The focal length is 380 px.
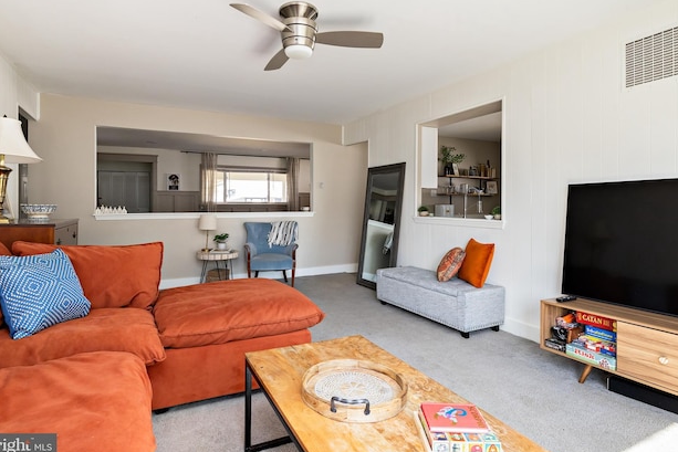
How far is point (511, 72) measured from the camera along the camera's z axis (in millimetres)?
3468

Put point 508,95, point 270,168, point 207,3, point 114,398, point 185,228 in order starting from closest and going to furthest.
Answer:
1. point 114,398
2. point 207,3
3. point 508,95
4. point 185,228
5. point 270,168

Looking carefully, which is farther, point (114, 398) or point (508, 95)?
point (508, 95)

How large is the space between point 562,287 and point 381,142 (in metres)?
3.15

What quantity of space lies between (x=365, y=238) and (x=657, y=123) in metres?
3.50

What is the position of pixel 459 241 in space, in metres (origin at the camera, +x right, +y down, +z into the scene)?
(1.28, 0.16, 4.07)

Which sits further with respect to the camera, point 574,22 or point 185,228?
point 185,228

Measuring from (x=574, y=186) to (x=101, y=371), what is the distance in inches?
121

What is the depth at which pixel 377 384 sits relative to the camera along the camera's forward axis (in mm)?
1445

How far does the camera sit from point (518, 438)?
114cm

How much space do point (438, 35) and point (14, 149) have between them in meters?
3.15

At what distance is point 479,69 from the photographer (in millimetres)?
3640

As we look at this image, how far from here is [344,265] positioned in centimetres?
647

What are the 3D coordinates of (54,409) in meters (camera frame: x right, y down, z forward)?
(-0.88, 0.57, 1.17)

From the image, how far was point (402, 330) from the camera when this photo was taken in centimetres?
352

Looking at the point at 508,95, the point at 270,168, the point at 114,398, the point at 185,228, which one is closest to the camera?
the point at 114,398

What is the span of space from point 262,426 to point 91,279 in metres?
1.37

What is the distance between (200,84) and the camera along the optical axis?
4.10 metres

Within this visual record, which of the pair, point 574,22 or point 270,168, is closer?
point 574,22

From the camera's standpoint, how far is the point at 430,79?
3935 millimetres

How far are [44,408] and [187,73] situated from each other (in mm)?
3361

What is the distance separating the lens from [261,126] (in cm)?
569

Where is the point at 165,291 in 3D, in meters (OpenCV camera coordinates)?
(-1.27, 0.47, 2.77)
